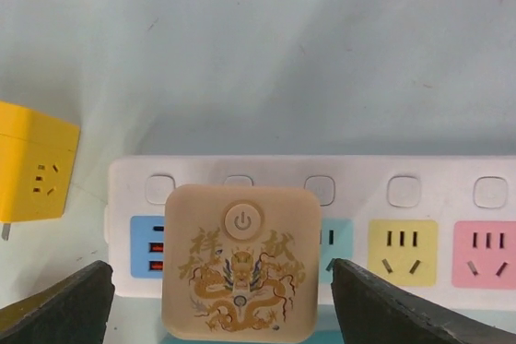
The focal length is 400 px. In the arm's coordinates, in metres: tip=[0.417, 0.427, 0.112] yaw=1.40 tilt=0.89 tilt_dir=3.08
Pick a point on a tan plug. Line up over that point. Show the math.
Tan plug: at (241, 263)
Where the gripper would land: (221, 268)
Error right in the picture ≈ 0.009 m
Error up in the picture ≈ 0.003 m
Picture right, in the arm's axes = (cos(yaw), sin(yaw)) = (cos(1.40), sin(1.40)) = (0.170, 0.985)
Picture up, in the arm's axes = (-sin(yaw), cos(yaw)) = (-0.985, 0.170)
Move = error right × picture right + error up × picture up = 0.009 × (0.170, 0.985) + 0.003 × (-0.985, 0.170) = (-0.001, 0.009) m
New position = tip + move = (0.417, 0.427) + (-0.001, 0.009) = (0.416, 0.436) m
Length of the move = √((-0.001)² + 0.009²) = 0.009 m
Already lined up (within 0.02 m)? 0.009 < 0.02, so yes
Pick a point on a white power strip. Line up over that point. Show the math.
White power strip: at (474, 184)
Where the gripper would land: (221, 268)
Error right in the picture ≈ 0.119 m
Error up in the picture ≈ 0.036 m
Picture right, in the arm's axes = (cos(yaw), sin(yaw)) = (cos(1.40), sin(1.40)) = (0.170, 0.985)
Picture up, in the arm's axes = (-sin(yaw), cos(yaw)) = (-0.985, 0.170)
Move = error right × picture right + error up × picture up = 0.119 × (0.170, 0.985) + 0.036 × (-0.985, 0.170) = (-0.015, 0.123) m
New position = tip + move = (0.417, 0.427) + (-0.015, 0.123) = (0.402, 0.550) m
Length of the move = √((-0.015)² + 0.123²) = 0.124 m
Already lined up (within 0.02 m)? 0.124 ≥ 0.02, so no
